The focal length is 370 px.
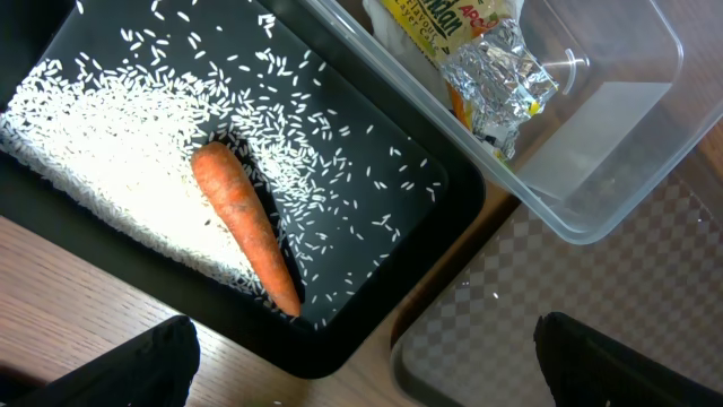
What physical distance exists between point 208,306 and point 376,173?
0.488 ft

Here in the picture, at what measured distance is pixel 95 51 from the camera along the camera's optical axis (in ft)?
0.698

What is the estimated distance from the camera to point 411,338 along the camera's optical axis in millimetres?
308

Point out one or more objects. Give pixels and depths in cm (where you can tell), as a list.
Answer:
- clear tub (633, 170)
- black tray (373, 147): 25.5 cm

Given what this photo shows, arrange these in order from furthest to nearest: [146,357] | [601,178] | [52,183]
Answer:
[52,183] → [601,178] → [146,357]

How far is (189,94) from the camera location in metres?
0.227

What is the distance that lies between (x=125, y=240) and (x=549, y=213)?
0.854 ft

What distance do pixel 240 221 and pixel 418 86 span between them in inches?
5.48

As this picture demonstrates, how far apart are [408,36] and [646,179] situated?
152 millimetres

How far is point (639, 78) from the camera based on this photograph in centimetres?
22.4

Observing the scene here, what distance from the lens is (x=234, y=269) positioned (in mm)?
264

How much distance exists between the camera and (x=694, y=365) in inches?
14.57

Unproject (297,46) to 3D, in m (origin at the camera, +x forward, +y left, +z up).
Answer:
(0.229, 0.041, 0.099)

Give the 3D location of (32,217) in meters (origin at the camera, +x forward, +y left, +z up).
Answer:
(0.208, 0.190, -0.007)

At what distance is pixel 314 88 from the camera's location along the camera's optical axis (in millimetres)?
238

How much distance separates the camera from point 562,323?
84mm

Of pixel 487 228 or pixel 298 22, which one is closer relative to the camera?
pixel 298 22

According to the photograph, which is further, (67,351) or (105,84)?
(67,351)
